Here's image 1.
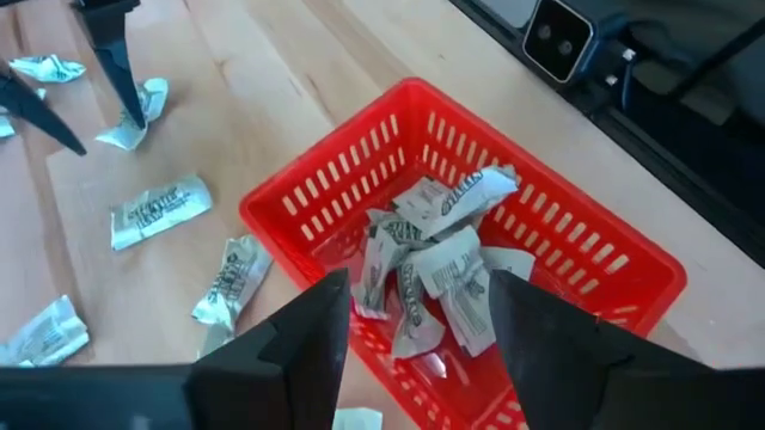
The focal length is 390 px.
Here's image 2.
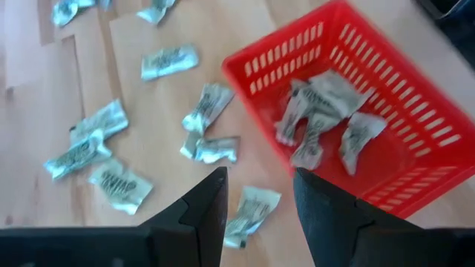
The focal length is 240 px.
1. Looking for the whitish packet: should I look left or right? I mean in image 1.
Left.
